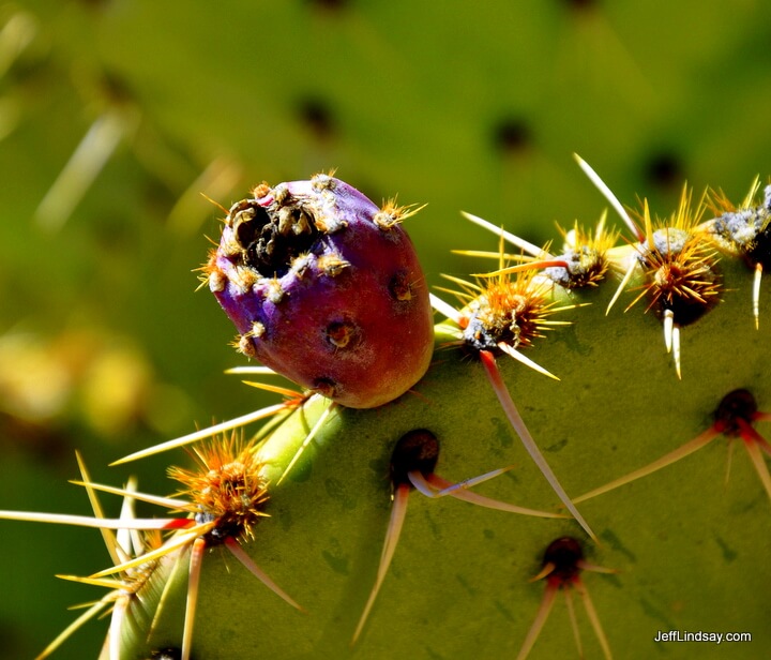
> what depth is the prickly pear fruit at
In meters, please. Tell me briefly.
The range from the camera to the prickly pear fruit is 0.241 m.
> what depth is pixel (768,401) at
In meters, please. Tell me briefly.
The range from the camera to pixel (768,401) is 0.288 m.
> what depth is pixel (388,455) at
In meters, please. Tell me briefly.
The range from the camera to pixel (388,455) is 0.275 m.
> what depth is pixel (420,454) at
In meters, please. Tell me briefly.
The range from the camera to pixel (420,454) is 0.275 m.
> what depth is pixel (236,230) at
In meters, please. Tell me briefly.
The range from the camera to pixel (236,230) is 0.244 m.
